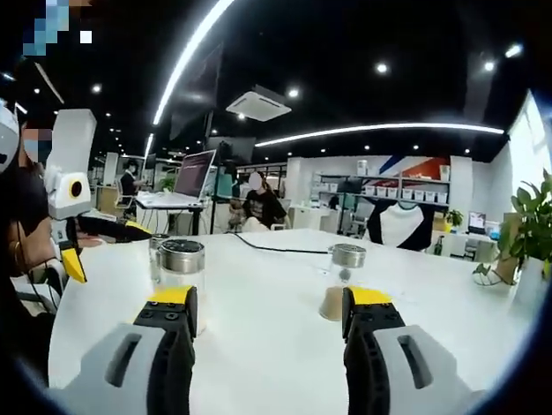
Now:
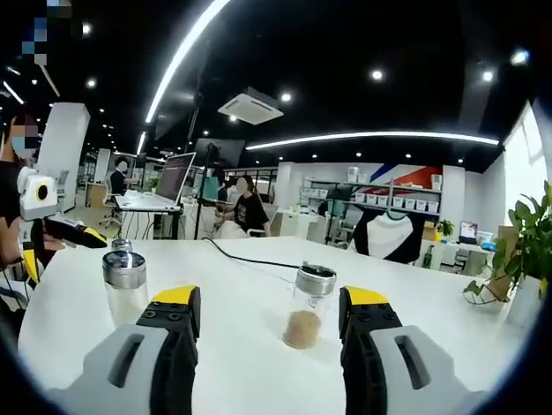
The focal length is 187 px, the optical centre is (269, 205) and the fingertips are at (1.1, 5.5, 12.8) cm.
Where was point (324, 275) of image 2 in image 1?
[357, 251]
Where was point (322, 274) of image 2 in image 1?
[355, 250]
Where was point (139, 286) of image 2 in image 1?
[199, 270]
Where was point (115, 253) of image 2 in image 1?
[173, 241]
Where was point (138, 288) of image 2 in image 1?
[197, 272]
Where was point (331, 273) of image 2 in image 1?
[361, 249]
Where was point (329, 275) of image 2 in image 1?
[360, 250]
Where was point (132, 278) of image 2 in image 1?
[192, 263]
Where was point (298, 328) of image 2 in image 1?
[334, 302]
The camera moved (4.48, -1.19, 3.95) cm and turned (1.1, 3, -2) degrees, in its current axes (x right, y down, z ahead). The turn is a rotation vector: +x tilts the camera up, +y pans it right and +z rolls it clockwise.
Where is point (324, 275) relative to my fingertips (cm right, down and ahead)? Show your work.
Match in image 1: (357, 251)
Lens distortion: too large to triangulate
Depth ≈ 21.9 cm
Right of the camera ≈ 7.0 cm
Down from the camera ≈ 8.9 cm
From the fingertips = (right, down, depth) − fingertips = (7.0, 8.9, 21.9) − (1.1, 5.5, 12.8) = (5.9, 3.4, 9.1) cm
Would the fingertips close on that exact spot? no
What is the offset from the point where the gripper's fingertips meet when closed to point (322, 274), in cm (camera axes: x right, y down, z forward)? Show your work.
Match in image 1: (355, 250)
Lens distortion: too large to triangulate
Depth ≈ 22.3 cm
Right of the camera ≈ 6.9 cm
Down from the camera ≈ 8.9 cm
From the fingertips = (right, down, depth) − fingertips = (6.9, 8.9, 22.3) − (1.1, 5.5, 12.8) = (5.8, 3.4, 9.5) cm
Would the fingertips close on that exact spot? no
